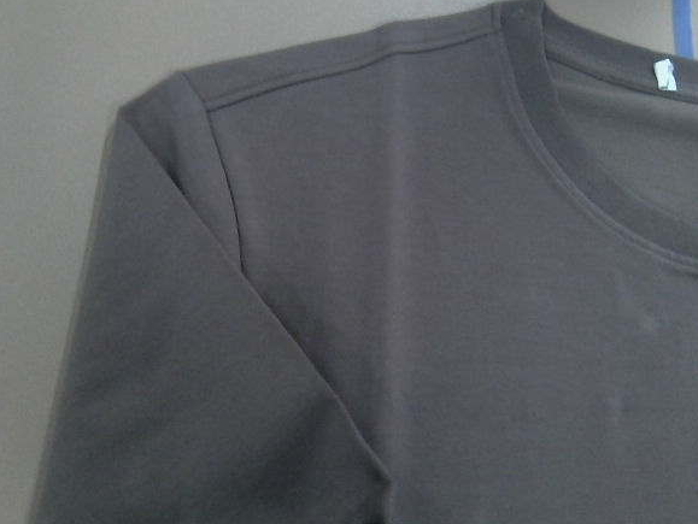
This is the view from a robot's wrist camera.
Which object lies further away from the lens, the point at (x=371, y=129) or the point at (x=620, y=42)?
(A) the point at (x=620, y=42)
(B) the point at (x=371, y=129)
A
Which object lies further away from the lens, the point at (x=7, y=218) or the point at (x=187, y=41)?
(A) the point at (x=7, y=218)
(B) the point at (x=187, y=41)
B
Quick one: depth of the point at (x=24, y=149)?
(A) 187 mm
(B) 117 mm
A
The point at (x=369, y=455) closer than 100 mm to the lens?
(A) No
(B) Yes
A
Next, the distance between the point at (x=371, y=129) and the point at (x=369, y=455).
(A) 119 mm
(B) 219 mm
A
